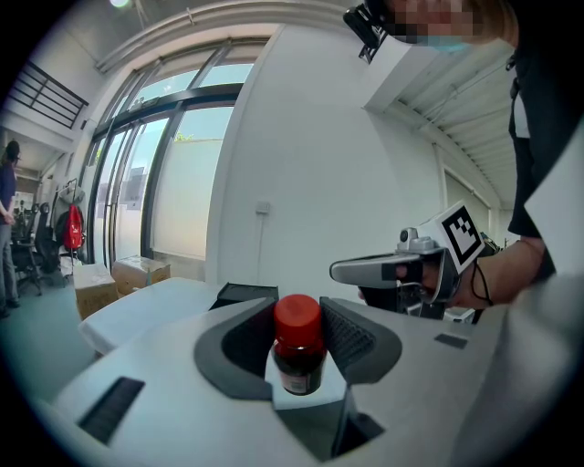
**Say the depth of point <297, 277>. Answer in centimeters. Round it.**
96

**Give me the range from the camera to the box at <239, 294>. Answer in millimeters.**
542

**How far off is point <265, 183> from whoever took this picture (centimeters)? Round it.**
94

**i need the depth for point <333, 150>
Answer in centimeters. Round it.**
99

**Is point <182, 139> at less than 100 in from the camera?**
Yes

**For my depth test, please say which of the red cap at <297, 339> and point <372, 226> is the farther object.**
point <372, 226>

